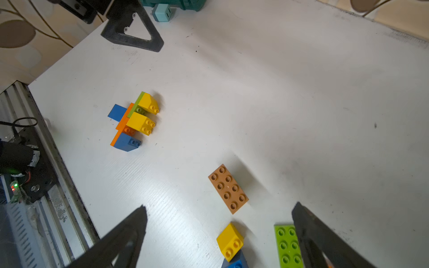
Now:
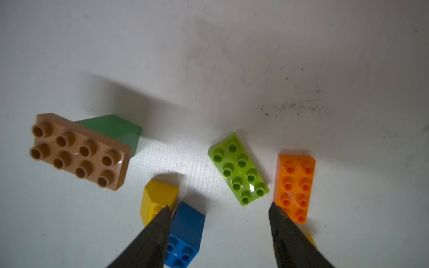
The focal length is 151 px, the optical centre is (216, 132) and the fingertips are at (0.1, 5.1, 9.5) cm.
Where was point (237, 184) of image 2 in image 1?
[286, 258]
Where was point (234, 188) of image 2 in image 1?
[283, 261]
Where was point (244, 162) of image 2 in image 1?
[295, 246]
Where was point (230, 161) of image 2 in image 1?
[286, 240]
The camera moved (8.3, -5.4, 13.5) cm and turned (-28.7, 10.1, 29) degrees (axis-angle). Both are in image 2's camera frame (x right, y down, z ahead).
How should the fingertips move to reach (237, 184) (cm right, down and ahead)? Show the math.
In image 1: (286, 258)
Lens distortion: small, but non-square pixels can throw off triangulation
Depth ≈ 14.9 cm
Right of the camera ≈ 2.1 cm
Down from the camera ≈ 4.8 cm
Offset = (right, down, depth) − fingertips = (2.1, 4.8, 14.9) − (0.1, 5.1, 9.5) = (2.0, -0.3, 5.4) cm
Between the fingers? no
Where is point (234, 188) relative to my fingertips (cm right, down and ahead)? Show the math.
In image 1: (283, 261)
Lens distortion: small, but non-square pixels can throw off triangulation
Depth ≈ 14.9 cm
Right of the camera ≈ 1.7 cm
Down from the camera ≈ 5.2 cm
Offset = (right, down, depth) − fingertips = (1.7, 5.2, 14.9) − (0.1, 5.1, 9.5) = (1.6, 0.1, 5.4) cm
Between the fingers? no
